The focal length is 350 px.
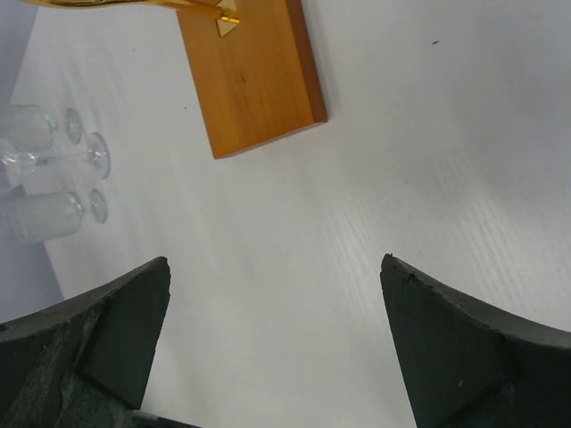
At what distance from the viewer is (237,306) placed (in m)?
0.389

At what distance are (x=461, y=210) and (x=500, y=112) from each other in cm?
6.0

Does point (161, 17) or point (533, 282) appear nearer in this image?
point (533, 282)

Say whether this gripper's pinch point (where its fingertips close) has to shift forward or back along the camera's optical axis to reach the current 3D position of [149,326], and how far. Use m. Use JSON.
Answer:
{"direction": "back", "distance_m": 0.026}

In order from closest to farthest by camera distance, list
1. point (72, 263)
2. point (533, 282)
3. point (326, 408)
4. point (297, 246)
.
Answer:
point (533, 282)
point (297, 246)
point (326, 408)
point (72, 263)

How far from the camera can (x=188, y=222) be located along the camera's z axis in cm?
41.2

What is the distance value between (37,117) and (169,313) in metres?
0.349

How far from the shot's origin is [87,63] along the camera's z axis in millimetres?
485

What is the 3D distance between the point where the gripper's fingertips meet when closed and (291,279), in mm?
181

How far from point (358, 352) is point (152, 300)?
219mm

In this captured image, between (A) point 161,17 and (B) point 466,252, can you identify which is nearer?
(B) point 466,252

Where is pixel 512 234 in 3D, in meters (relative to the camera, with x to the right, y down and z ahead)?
(0.133, 0.011, 0.202)

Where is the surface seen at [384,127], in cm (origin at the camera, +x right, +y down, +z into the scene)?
(6.7, -6.0, 23.6)

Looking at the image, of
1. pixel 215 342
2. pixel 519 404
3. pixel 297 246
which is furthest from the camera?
pixel 215 342

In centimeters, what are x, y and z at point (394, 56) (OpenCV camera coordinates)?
(7.0, -10.2, 22.2)

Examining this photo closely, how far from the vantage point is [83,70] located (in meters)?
0.499

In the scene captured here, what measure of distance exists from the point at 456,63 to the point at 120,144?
426mm

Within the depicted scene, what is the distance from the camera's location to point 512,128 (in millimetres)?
190

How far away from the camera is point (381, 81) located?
230 mm

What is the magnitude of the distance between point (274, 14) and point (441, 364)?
9.70 inches

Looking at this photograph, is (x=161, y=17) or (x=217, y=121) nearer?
(x=217, y=121)

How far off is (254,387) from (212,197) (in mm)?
225

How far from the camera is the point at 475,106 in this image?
199 millimetres

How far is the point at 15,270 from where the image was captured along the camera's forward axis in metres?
0.824

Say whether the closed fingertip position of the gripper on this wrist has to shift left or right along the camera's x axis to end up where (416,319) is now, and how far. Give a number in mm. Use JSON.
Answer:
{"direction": "right", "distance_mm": 45}

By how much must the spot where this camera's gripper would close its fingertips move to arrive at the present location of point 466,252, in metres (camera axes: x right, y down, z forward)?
(0.119, 0.003, 0.072)

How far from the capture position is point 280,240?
0.323 meters
